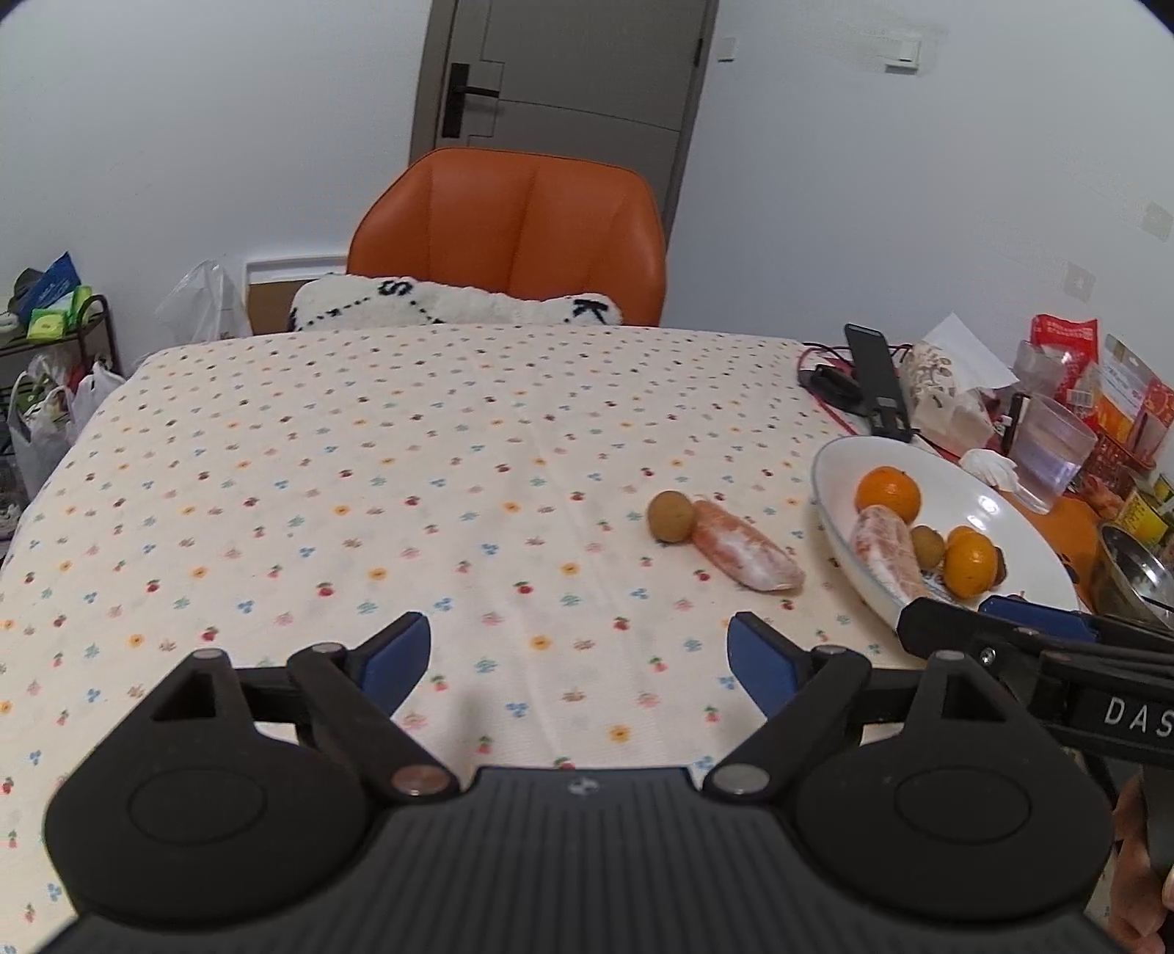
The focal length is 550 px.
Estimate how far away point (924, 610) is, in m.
0.15
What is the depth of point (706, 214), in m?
1.53
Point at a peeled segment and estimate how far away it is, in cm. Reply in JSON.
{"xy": [731, 544], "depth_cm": 26.2}
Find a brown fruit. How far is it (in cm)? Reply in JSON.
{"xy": [670, 511], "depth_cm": 27.3}
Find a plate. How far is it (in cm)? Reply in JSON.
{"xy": [955, 498], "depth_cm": 33.0}
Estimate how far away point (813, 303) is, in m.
1.18
